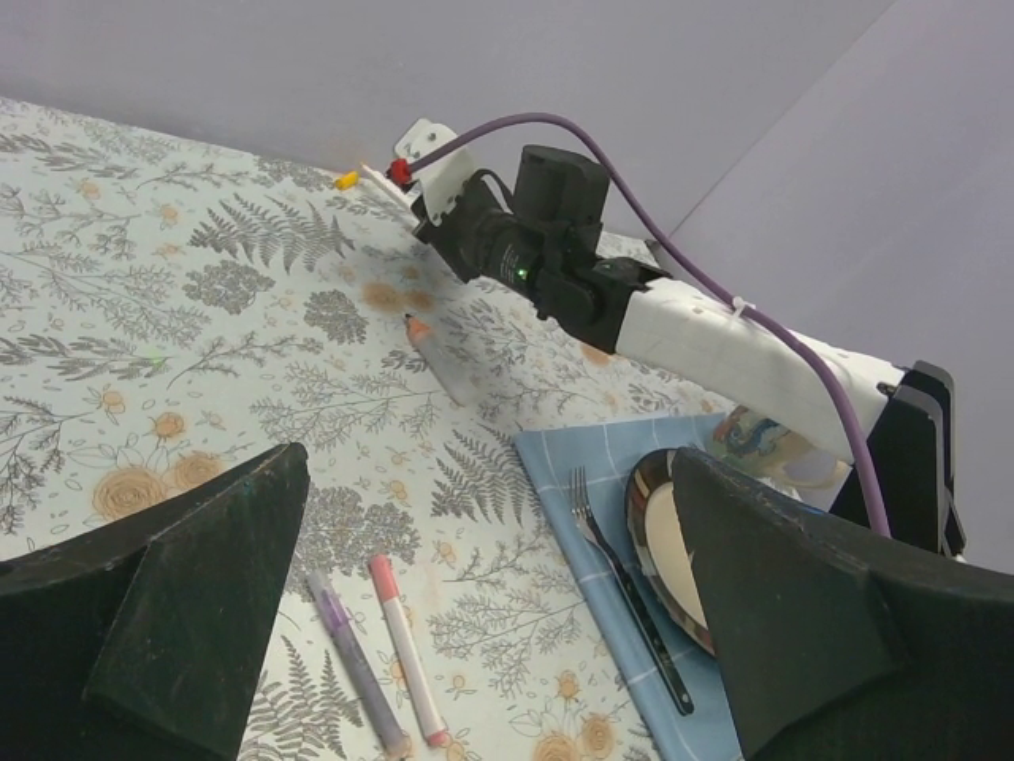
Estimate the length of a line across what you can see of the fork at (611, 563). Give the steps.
Actual span ≈ 20.8 cm
Endpoints: (572, 477), (682, 714)
Span in the image = √((682 - 572)² + (714 - 477)²) = 261 px
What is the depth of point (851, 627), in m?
0.08
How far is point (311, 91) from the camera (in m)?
0.60
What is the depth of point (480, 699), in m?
0.41
